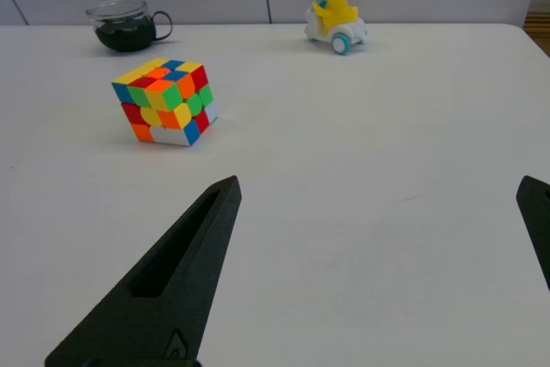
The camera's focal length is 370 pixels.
Prompt: Can you tell whether the cube at 163,91 is broader than 190mm? (yes/no)
Response: No

